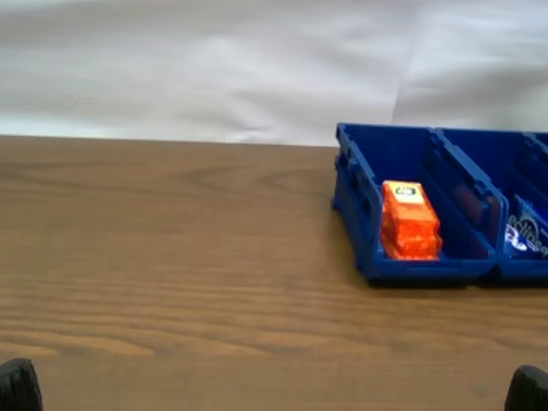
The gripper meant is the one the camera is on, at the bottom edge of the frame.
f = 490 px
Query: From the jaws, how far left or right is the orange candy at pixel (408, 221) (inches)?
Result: right: 4.0 in
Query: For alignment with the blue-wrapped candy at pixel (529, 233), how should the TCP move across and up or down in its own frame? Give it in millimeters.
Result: right: 214 mm / down: 130 mm
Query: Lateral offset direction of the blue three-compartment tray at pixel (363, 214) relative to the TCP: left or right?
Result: right
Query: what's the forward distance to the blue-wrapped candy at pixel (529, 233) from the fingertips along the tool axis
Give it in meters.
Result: 0.315 m
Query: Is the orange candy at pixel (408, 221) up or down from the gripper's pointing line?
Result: down
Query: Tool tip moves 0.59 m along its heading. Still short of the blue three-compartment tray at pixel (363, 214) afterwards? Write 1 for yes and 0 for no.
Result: 0
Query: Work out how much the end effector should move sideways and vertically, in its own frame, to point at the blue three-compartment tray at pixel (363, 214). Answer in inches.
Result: right: 2.5 in / down: 4.0 in
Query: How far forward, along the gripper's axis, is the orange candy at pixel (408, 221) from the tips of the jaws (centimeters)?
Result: 29.7 cm
